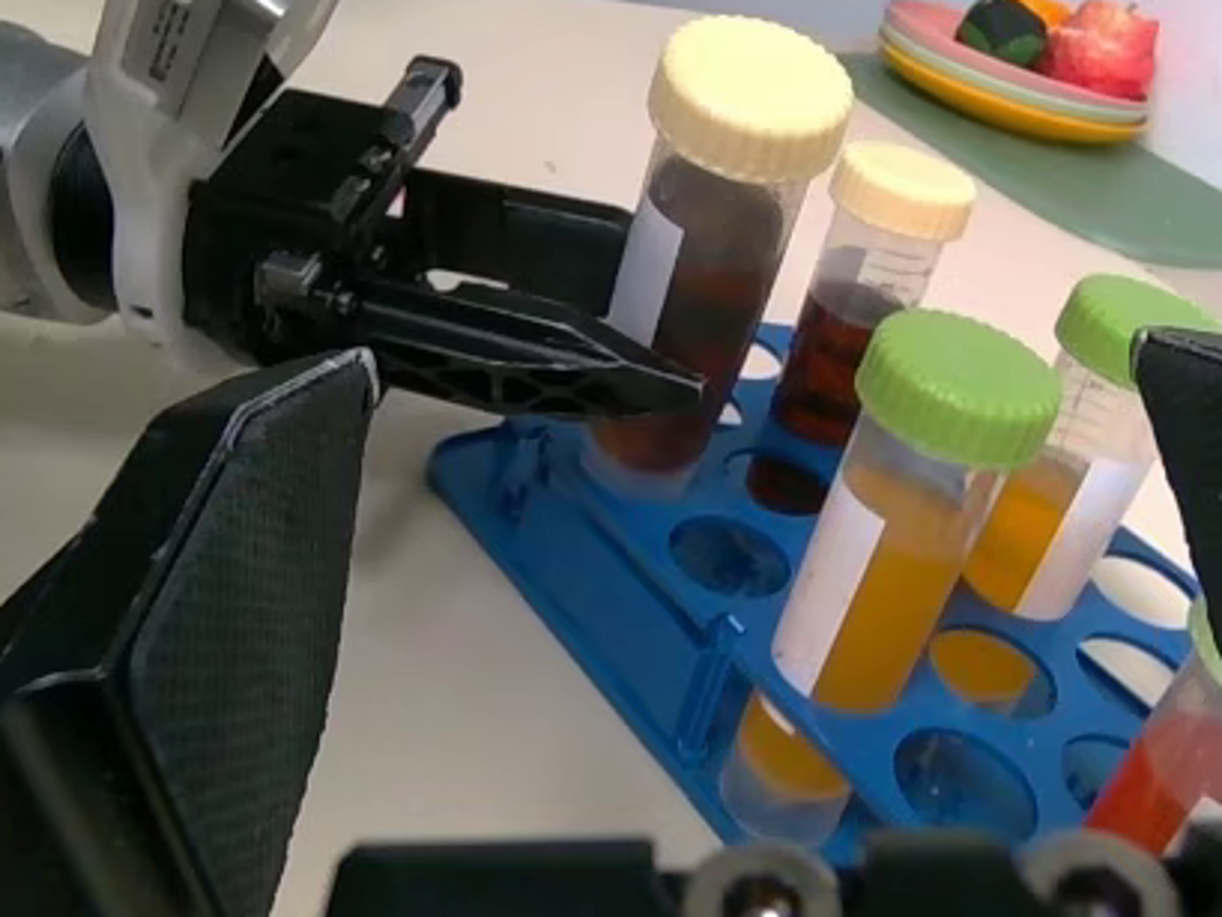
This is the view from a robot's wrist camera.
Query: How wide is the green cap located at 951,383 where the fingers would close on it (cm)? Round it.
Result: 3 cm.
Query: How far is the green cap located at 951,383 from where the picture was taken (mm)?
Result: 198 mm.
